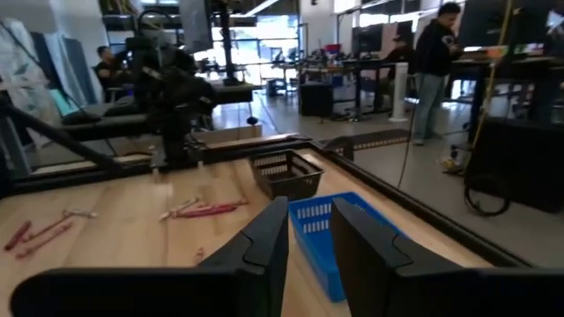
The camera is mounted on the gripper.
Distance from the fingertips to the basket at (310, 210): 324 mm.
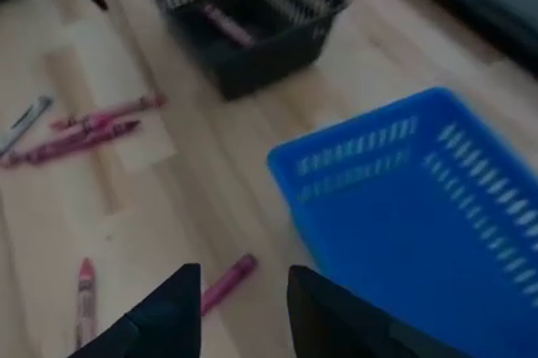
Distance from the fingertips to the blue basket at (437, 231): 192 mm.
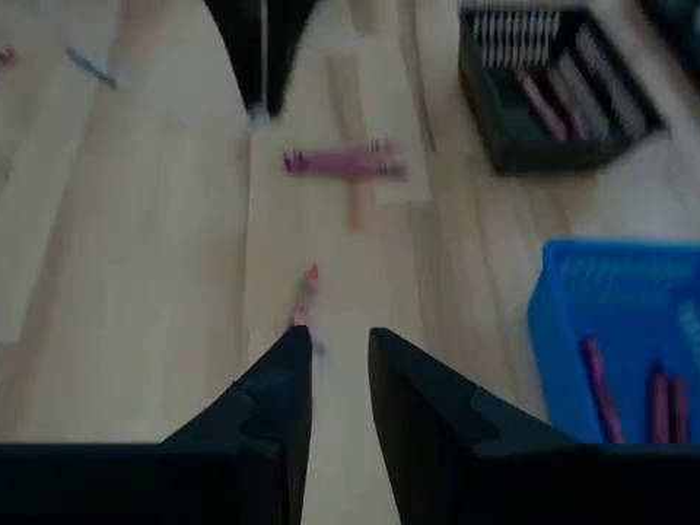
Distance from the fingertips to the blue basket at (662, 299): 283 mm.
